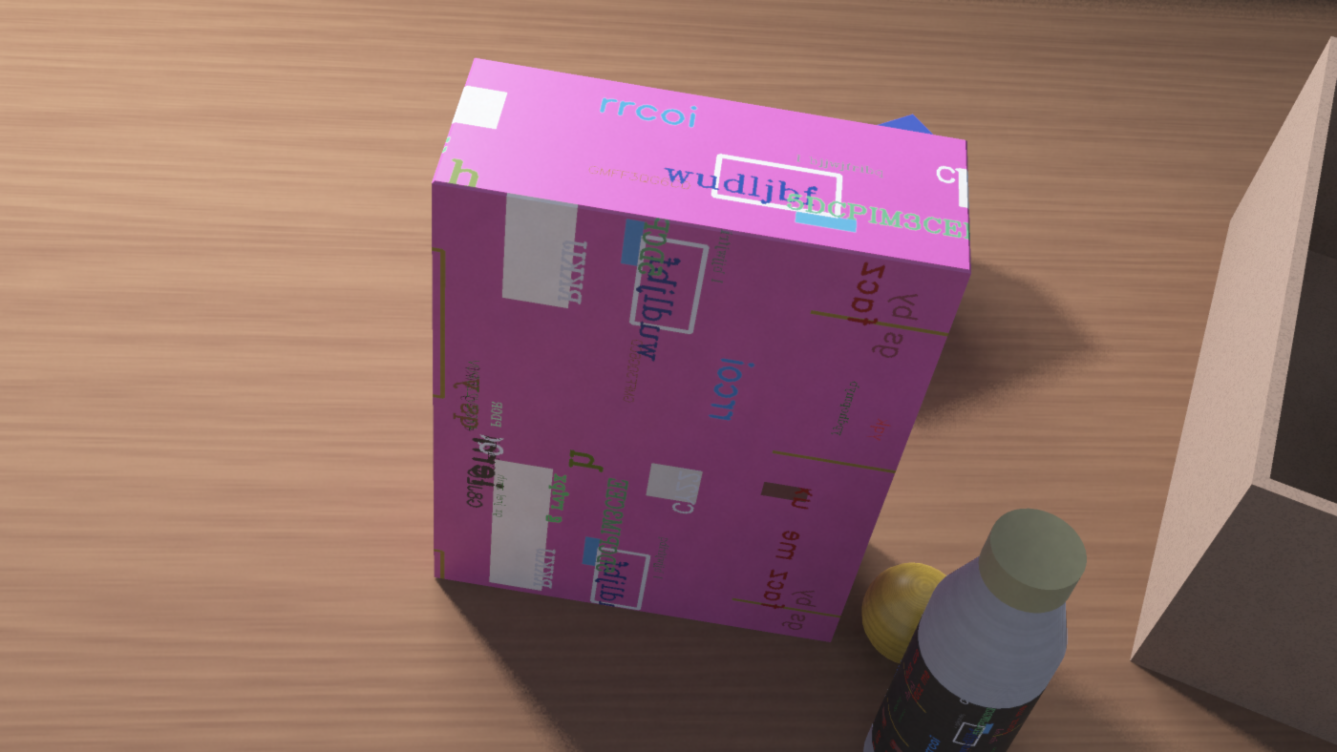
Tell me how far into the scene the bottle at pixel (x=985, y=642) sits, measured from the camera. Measure in mm. Reply in plain English.
Answer:
In this image, the depth of the bottle at pixel (x=985, y=642) is roughly 460 millimeters.
Tell me how far into the scene the box at pixel (x=680, y=343) sits, measured from the camera. Measure in mm. Reply in plain English.
Answer:
In this image, the depth of the box at pixel (x=680, y=343) is roughly 466 millimeters.
Tell me how far into the scene pixel (x=686, y=518) sits, measured from the camera. Measure in mm. Reply in plain English.
Answer:
In this image, the depth of pixel (x=686, y=518) is roughly 535 millimeters.
Tell me how far into the scene pixel (x=425, y=142) sits, measured from the camera. Measure in mm. Reply in plain English.
Answer:
In this image, the depth of pixel (x=425, y=142) is roughly 755 millimeters.
Tell me how far into the scene pixel (x=964, y=310) sits, measured from the camera. Measure in mm. Reply in plain English.
Answer:
In this image, the depth of pixel (x=964, y=310) is roughly 720 millimeters.
Tell me how far into the scene pixel (x=82, y=282) sits, measured from the camera. Measure in mm. Reply in plain English.
Answer:
In this image, the depth of pixel (x=82, y=282) is roughly 665 millimeters.
Please report the distance between the lens and pixel (x=1299, y=216). Measure in mm. Reply in plain English.
Answer:
In camera coordinates, pixel (x=1299, y=216) has a depth of 607 millimeters.
